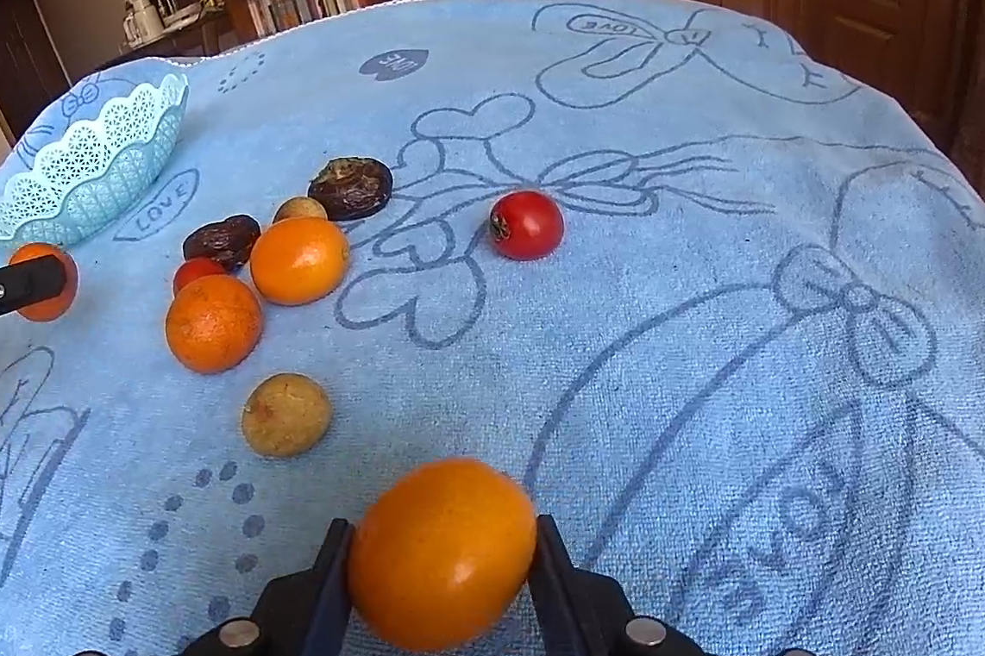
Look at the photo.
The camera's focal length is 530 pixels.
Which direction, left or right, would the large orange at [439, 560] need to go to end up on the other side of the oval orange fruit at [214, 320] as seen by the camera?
Left
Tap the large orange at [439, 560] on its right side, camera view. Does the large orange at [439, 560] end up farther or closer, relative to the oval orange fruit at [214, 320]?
Closer
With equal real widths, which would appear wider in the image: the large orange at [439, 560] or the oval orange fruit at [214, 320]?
The large orange
